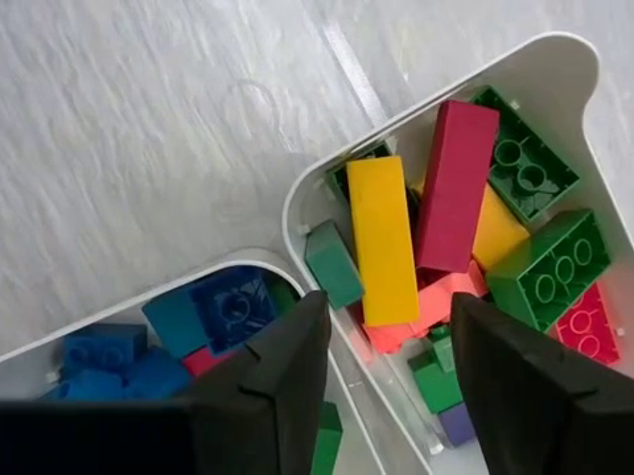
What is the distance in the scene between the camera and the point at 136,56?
0.223 meters

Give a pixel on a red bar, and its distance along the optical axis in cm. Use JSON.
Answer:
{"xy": [455, 182], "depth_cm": 19.0}

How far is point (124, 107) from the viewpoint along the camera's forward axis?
0.739 ft

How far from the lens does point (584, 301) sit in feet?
0.725

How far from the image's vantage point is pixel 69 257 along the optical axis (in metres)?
0.233

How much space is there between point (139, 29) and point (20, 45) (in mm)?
56

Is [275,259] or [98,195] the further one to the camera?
[98,195]

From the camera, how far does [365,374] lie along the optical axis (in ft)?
0.542

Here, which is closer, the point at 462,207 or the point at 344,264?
the point at 344,264

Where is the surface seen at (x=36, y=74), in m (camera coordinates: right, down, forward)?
(-0.137, -0.080, 0.221)

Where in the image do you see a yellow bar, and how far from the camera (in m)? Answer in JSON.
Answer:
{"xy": [381, 239], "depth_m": 0.193}

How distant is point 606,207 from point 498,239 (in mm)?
51

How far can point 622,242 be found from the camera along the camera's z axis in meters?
0.190

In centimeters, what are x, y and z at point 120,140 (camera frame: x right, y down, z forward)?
(-9.9, -5.0, 22.7)

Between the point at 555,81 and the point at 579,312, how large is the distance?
0.123 metres

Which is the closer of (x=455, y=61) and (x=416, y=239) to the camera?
(x=416, y=239)

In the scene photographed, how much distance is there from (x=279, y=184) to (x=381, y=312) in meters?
0.089

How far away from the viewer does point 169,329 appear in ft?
0.673

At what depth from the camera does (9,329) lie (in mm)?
236
